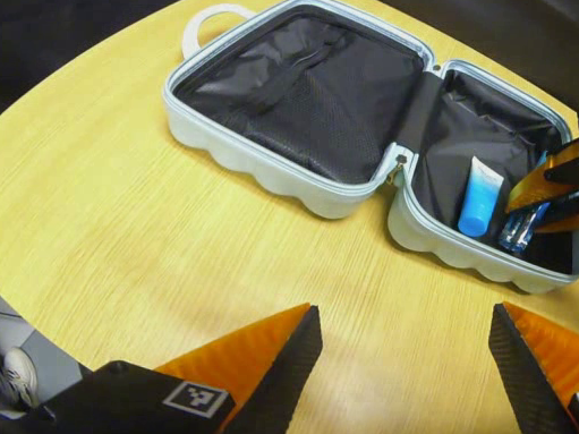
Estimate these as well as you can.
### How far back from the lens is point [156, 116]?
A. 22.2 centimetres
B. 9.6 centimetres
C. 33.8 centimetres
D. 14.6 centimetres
C

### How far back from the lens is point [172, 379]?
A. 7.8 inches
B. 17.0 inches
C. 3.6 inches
C

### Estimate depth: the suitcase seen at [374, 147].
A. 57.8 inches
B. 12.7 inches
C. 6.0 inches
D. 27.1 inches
B

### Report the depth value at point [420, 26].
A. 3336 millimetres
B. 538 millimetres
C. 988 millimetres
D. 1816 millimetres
B

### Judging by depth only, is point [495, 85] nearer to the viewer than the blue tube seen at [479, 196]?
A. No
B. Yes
A

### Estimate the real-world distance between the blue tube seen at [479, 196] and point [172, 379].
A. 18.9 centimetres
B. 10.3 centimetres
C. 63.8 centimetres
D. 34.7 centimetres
D

